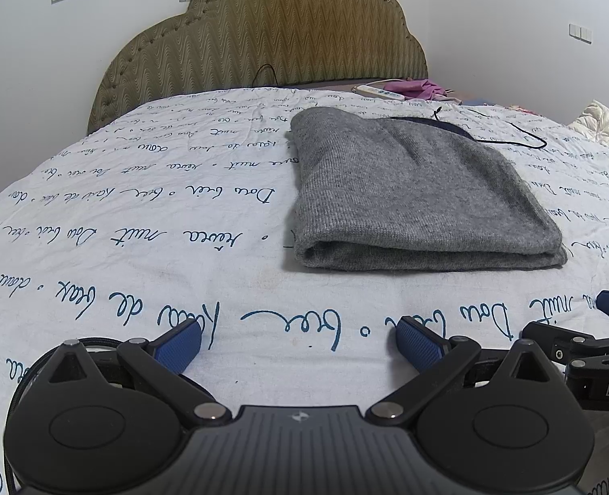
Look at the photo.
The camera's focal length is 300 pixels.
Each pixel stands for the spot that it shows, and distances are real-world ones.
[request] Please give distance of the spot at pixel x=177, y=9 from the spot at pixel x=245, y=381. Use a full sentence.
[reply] The segment joining the spot at pixel x=177, y=9 and the spot at pixel x=245, y=381 has a length of 1122 mm.
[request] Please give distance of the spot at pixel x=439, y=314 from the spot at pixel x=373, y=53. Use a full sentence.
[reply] The segment joining the spot at pixel x=439, y=314 and the spot at pixel x=373, y=53 has a length of 1675 mm.
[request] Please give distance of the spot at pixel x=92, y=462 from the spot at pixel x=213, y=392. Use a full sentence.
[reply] The segment joining the spot at pixel x=92, y=462 and the spot at pixel x=213, y=392 has a length of 83 mm.
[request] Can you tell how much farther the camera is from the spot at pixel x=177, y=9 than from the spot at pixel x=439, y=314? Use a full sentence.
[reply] In this image, the spot at pixel x=177, y=9 is behind the spot at pixel x=439, y=314 by roughly 567 mm.
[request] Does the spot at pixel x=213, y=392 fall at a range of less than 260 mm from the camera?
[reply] Yep
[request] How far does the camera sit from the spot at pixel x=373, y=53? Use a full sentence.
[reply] Judging by eye, the spot at pixel x=373, y=53 is 1378 mm from the camera.
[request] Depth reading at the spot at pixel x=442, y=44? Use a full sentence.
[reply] The spot at pixel x=442, y=44 appears at a camera distance of 1638 mm.
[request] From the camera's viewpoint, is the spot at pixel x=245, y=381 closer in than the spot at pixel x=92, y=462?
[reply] Nope
